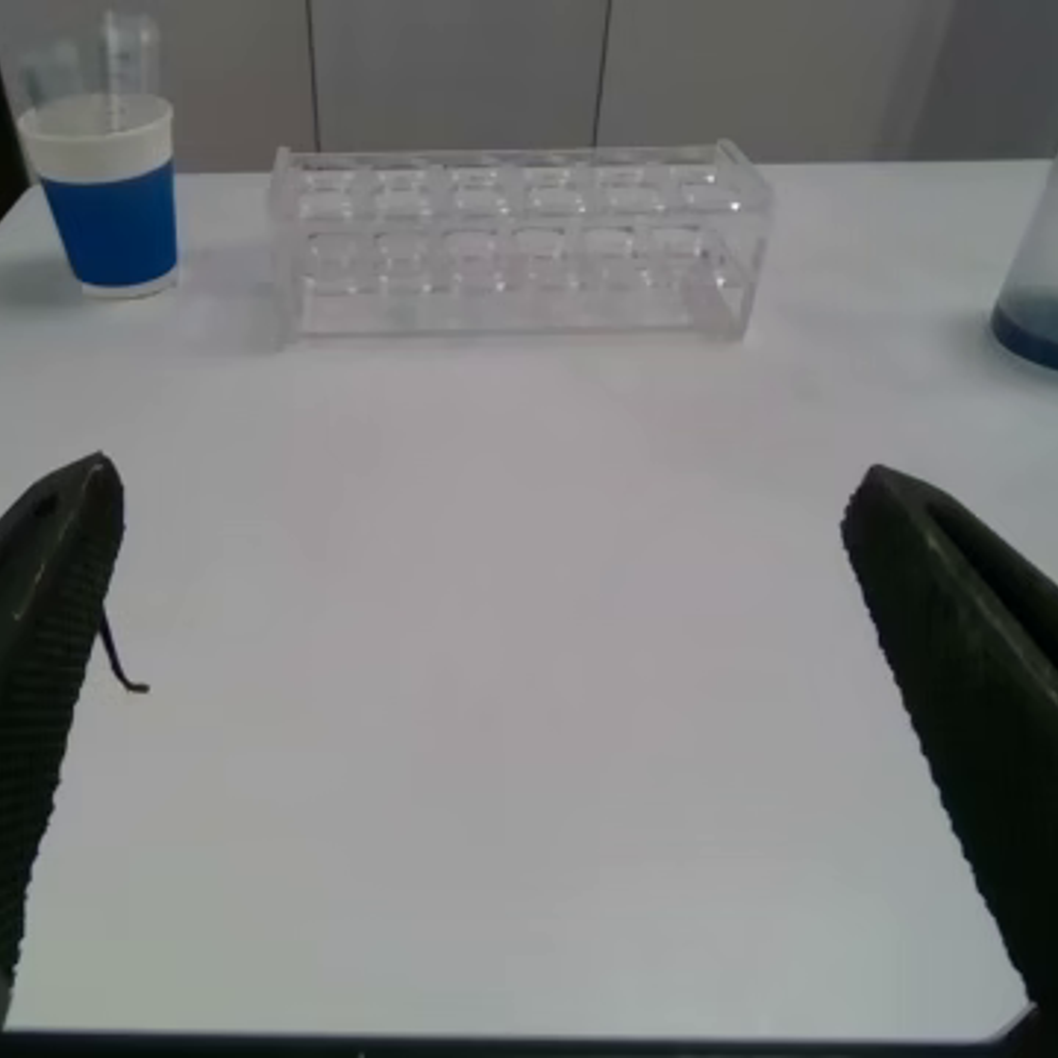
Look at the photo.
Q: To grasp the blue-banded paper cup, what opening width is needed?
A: Something like 6 centimetres.
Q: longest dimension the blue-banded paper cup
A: My estimate is 10 centimetres.
